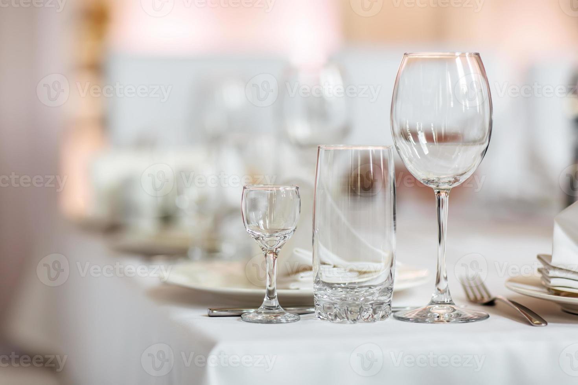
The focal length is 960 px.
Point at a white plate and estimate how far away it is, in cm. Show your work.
Location: (249, 291)
Edges: (161, 277), (425, 282)
Size in pixels = sqrt((425 - 161)^2 + (282 - 277)^2) = 264 px
Real size: about 25.4 cm
Depth = focal length * real size / size in pixels = 960 * 25.4 / 264 = 92.4 cm
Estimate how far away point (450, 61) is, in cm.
78.0
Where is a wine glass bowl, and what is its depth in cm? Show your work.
Location: (441, 145)
Edges: (441, 52), (441, 323)
Size in pixels = 323 - 52 = 271 px
Real size: about 22.2 cm
Depth = focal length * real size / size in pixels = 960 * 22.2 / 271 = 78.6 cm
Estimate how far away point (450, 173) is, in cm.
80.0
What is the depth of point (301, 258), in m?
0.88
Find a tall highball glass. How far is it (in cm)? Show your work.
Location: (353, 233)
Edges: (351, 322), (355, 147)
Size in pixels = sqrt((355 - 351)^2 + (322 - 147)^2) = 175 px
Real size: about 14.1 cm
Depth = focal length * real size / size in pixels = 960 * 14.1 / 175 = 77.3 cm
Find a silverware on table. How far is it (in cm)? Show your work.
Location: (288, 309)
Edges: (207, 311), (413, 307)
Size in pixels = sqrt((413 - 207)^2 + (311 - 307)^2) = 206 px
Real size: about 17.7 cm
Depth = focal length * real size / size in pixels = 960 * 17.7 / 206 = 82.5 cm
